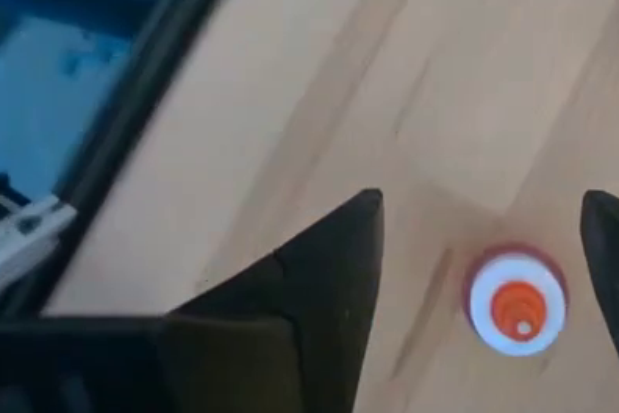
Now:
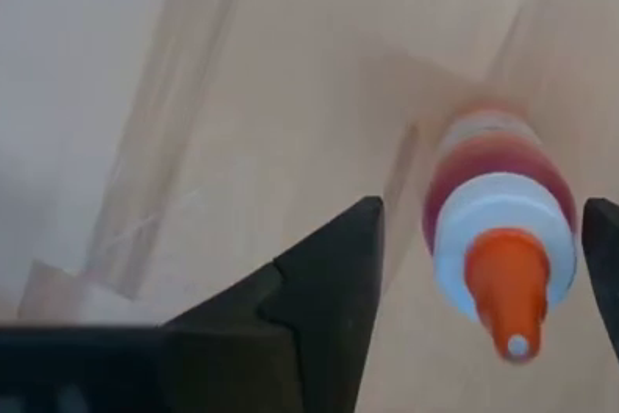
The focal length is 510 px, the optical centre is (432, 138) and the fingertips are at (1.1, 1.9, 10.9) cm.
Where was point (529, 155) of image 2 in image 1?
[534, 249]
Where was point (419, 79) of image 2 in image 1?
[456, 212]
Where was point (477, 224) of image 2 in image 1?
[498, 279]
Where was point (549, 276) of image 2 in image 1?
[546, 309]
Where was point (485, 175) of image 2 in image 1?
[502, 255]
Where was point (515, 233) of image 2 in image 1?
[523, 283]
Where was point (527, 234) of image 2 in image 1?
[532, 286]
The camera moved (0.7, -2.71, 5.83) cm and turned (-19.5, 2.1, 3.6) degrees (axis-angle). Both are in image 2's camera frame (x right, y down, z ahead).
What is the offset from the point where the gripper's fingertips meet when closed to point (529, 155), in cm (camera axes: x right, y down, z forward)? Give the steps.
In image 1: (534, 249)
Lens distortion: small
With the camera's turn undone = (534, 249) rotated by (19.5, -2.1, -3.6) degrees = (515, 67)
Disparity in y = 67 − 155 = -88 px
Pixels from centre = 67 − 138 = -71 px
Depth = (focal length × move down − pixels from centre × move ahead) / disparity = (510 × (-2.71) − (-71) × 5.83) / (-88) = (-1382.1 − (-413.93)) / (-88) = -968.17 / (-88) = 11.0 cm
Right of the camera = (x − centre x) × depth / focal length = (529 − 432) × 11.0 / 510 = 2.1 cm
Down from the camera = (y − centre y) × depth / focal length = (155 − 138) × 11.0 / 510 = 0.4 cm
From the fingertips = (right, down, depth) − fingertips = (2.1, 0.4, 11.0) − (1.1, 1.9, 10.9) = (1.0, -1.5, 0.1) cm
Is that point where the fingertips would close? maybe
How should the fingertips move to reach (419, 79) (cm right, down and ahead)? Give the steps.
In image 1: (456, 212)
Lens distortion: small
With the camera's turn undone = (456, 212) rotated by (19.5, -2.1, -3.6) degrees = (436, 36)
Disparity in y = 36 − 79 = -43 px
Pixels from centre = 36 − 138 = -102 px
Depth = (focal length × move down − pixels from centre × move ahead) / disparity = (510 × (-2.71) − (-102) × 5.83) / (-43) = (-1382.1 − (-594.66)) / (-43) = -787.44 / (-43) = 18.3 cm
Right of the camera = (x − centre x) × depth / focal length = (419 − 432) × 18.3 / 510 = -0.5 cm
Down from the camera = (y − centre y) × depth / focal length = (79 − 138) × 18.3 / 510 = -2.1 cm
From the fingertips = (right, down, depth) − fingertips = (-0.5, -2.1, 18.3) − (1.1, 1.9, 10.9) = (-1.6, -4.0, 7.4) cm
Is that point where the fingertips would close? no
